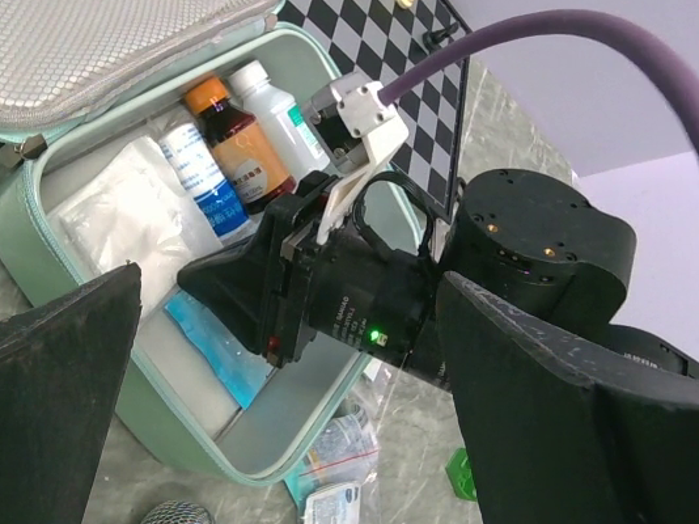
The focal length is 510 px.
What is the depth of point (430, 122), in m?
0.597
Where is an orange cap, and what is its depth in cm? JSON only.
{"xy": [208, 92], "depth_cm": 36.2}
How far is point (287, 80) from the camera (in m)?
0.408
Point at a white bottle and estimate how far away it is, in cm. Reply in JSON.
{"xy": [275, 108], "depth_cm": 39.3}
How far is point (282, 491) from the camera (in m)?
0.388
